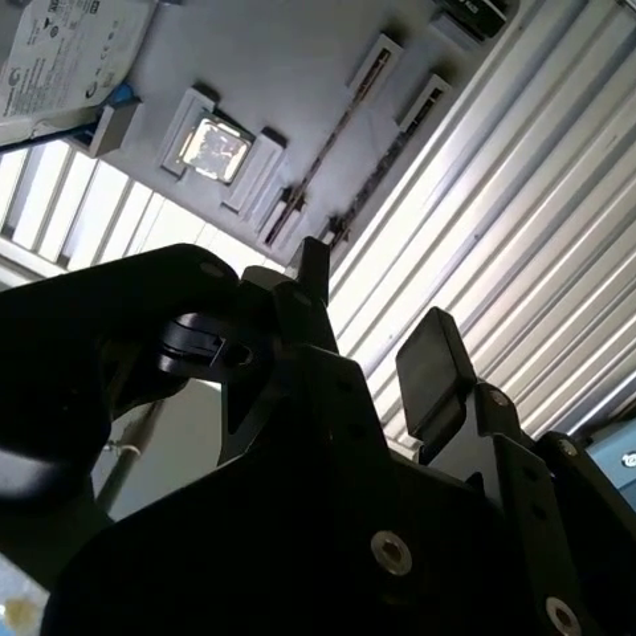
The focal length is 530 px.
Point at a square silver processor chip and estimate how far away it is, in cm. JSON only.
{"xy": [215, 151], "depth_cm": 32.3}
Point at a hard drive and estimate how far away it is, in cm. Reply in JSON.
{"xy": [27, 66], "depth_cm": 21.2}
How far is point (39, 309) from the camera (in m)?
0.081
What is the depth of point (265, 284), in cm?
12.3
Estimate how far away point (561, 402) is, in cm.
42.9
